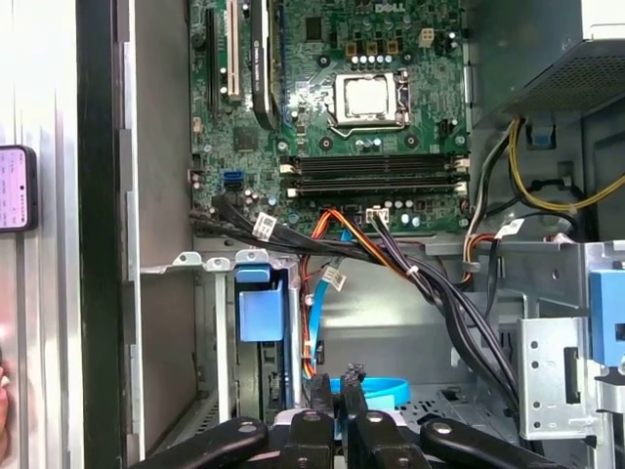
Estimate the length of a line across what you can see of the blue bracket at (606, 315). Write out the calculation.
Physical size ≈ 4.6 cm
Opposite edges: (606, 270), (606, 365)
Size in pixels = 365 - 270 = 95 px
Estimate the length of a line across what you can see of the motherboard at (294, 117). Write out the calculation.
Physical size ≈ 24.2 cm
Opposite edges: (191, 117), (465, 117)
Size in pixels = 465 - 191 = 274 px
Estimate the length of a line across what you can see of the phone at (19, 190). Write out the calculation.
Physical size ≈ 7.8 cm
Opposite edges: (19, 146), (19, 231)
Size in pixels = 231 - 146 = 85 px
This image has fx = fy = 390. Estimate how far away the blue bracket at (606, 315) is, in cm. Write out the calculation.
Depth = focal length × physical size / size in pixels = 390 × 4.6 / 95 = 18.9 cm
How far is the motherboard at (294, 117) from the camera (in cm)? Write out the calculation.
Depth = focal length × physical size / size in pixels = 390 × 24.2 / 274 = 34.4 cm
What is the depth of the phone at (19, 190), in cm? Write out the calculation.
Depth = focal length × physical size / size in pixels = 390 × 7.8 / 85 = 35.8 cm
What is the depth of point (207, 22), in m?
0.342
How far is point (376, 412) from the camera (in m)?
0.116
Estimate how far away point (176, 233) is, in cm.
30.1
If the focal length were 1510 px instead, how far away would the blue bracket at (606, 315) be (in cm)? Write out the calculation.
Depth = focal length × physical size / size in pixels = 1510 × 4.6 / 95 = 73.1 cm
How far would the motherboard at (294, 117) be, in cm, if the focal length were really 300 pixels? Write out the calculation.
Depth = focal length × physical size / size in pixels = 300 × 24.2 / 274 = 26.5 cm
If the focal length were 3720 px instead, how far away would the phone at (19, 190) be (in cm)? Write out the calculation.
Depth = focal length × physical size / size in pixels = 3720 × 7.8 / 85 = 341.4 cm
